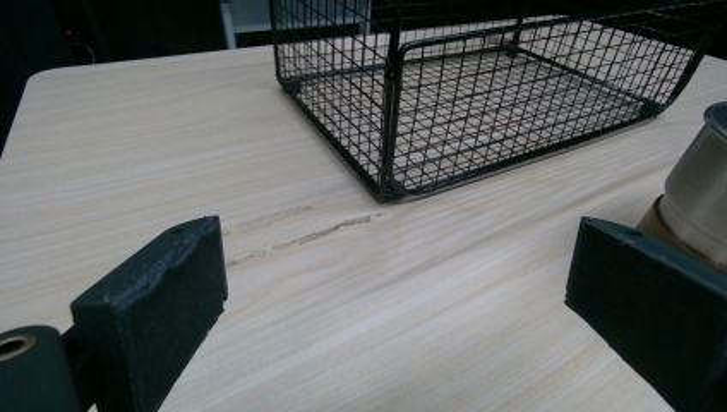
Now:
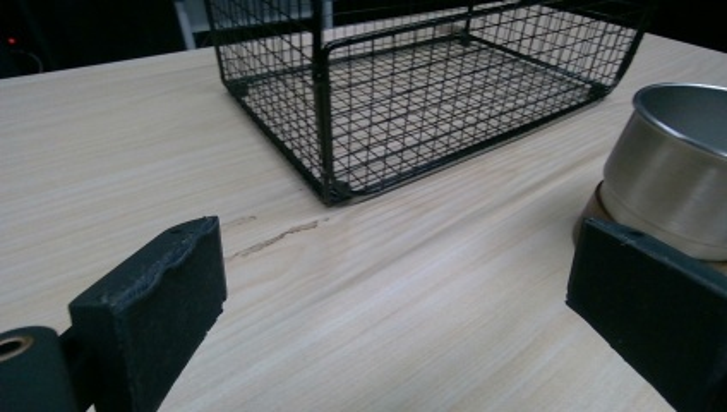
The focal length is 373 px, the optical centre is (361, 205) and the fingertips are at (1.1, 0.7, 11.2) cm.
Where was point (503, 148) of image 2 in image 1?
[551, 159]
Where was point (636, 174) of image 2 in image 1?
[704, 188]
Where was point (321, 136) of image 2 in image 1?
[385, 133]
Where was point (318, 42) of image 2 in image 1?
[394, 42]
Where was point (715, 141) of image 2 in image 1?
out of view
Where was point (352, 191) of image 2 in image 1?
[405, 189]
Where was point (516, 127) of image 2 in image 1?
[567, 139]
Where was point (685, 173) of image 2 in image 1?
out of view
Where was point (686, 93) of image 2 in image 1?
out of view
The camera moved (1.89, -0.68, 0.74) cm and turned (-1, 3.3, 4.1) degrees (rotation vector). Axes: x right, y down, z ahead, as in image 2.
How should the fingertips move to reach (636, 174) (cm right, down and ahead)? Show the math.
Same point in image 1: (704, 188)
Lens distortion: small
With the camera's turn undone = (704, 188) rotated by (1, -3.3, -4.1) degrees = (665, 160)
Parallax in x = 665 - 636 = 29 px
Pixels from centre = 665 - 361 = 304 px
Depth = (focal length * move right - pixels from centre * move ahead) / parallax = (373 * 1.89 - 304 * 0.74) / 29 = (704.97 - 224.96) / 29 = 480.01 / 29 = 16.6 cm
Right of the camera ~ 12.4 cm
Down from the camera ~ -1.4 cm
From the fingertips = (right, down, depth) - fingertips = (12.4, -1.4, 16.6) - (1.1, 0.7, 11.2) = (11.3, -2.1, 5.4) cm
Between the fingers? no
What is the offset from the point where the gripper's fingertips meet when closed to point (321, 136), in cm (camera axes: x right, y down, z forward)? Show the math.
Same point in image 1: (385, 133)
Lens distortion: small
With the camera's turn undone = (385, 133) rotated by (1, -3.3, -4.1) degrees = (358, 126)
Parallax in x = 358 - 321 = 37 px
Pixels from centre = 358 - 361 = -3 px
Depth = (focal length * move right - pixels from centre * move ahead) / parallax = (373 * 1.89 - (-3) * 0.74) / 37 = (704.97 - (-2.22)) / 37 = 707.19 / 37 = 19.1 cm
Right of the camera = (x - centre x) * depth / focal length = (321 - 361) * 19.1 / 373 = -2.0 cm
Down from the camera = (y - centre y) * depth / focal length = (136 - 205) * 19.1 / 373 = -3.5 cm
From the fingertips = (right, down, depth) - fingertips = (-2.0, -3.5, 19.1) - (1.1, 0.7, 11.2) = (-3.1, -4.2, 7.9) cm
Between the fingers? no
